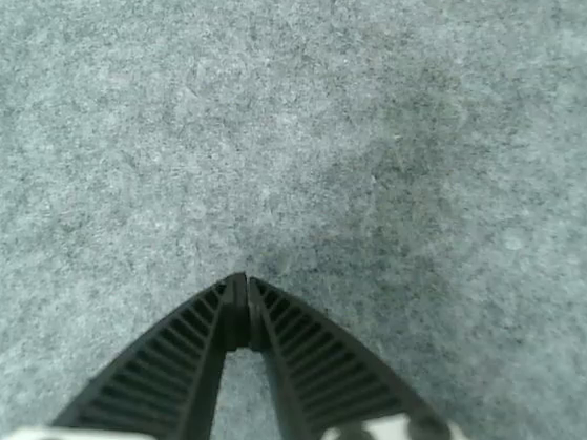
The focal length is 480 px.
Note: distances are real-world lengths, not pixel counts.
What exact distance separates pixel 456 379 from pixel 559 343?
3.2cm

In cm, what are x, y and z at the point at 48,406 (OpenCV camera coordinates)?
(-7.1, 5.4, 13.7)

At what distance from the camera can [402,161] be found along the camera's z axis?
0.495 feet

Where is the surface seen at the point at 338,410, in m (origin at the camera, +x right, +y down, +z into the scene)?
(0.007, 0.032, 0.082)

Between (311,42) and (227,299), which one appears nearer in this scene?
(227,299)

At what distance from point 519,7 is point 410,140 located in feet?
0.189

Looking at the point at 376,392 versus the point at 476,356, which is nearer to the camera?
the point at 376,392

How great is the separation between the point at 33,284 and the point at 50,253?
0.010 meters

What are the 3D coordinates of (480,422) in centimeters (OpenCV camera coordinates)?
(5.1, 5.5, 13.6)

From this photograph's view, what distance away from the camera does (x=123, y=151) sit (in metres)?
0.152

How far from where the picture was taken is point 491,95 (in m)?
0.152

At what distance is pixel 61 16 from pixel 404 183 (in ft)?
0.432

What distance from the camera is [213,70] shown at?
0.158 m

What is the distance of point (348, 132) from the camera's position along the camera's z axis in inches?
6.02

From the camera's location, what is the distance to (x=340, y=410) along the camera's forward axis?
0.082 meters

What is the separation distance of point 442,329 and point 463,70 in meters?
0.081

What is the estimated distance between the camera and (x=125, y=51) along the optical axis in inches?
6.28

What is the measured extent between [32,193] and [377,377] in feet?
0.400

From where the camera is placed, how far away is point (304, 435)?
7.6 centimetres

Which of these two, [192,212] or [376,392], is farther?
[192,212]

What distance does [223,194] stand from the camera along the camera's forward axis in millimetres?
149
